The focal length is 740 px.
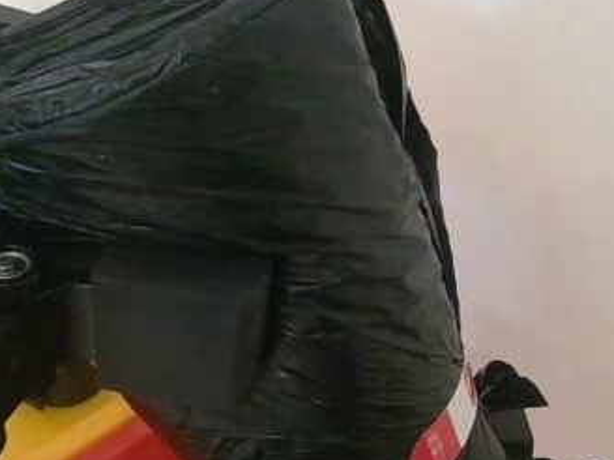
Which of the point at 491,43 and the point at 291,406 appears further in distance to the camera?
the point at 491,43

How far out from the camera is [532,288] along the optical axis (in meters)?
0.223

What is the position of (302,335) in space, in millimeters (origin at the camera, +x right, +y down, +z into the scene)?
(-1, 13, 93)

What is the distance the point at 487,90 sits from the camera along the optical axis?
20.8cm

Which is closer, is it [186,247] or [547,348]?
[186,247]

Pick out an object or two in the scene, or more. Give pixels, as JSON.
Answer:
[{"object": "small red-and-white sticker", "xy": [446, 436]}]

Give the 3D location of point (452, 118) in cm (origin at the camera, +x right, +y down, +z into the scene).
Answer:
(4.4, -3.3, 22.0)

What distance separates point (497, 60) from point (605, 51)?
3.1cm

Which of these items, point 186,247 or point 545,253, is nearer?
point 186,247

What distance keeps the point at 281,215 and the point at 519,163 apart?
0.455 ft

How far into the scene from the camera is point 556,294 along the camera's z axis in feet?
0.713

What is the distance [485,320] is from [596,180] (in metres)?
0.066

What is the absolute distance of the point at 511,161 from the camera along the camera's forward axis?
0.212m

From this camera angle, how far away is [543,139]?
7.94 inches

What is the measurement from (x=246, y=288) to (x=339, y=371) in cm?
1.8

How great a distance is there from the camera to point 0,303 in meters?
0.093

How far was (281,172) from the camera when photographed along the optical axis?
0.086 m

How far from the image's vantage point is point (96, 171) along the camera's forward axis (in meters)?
0.085
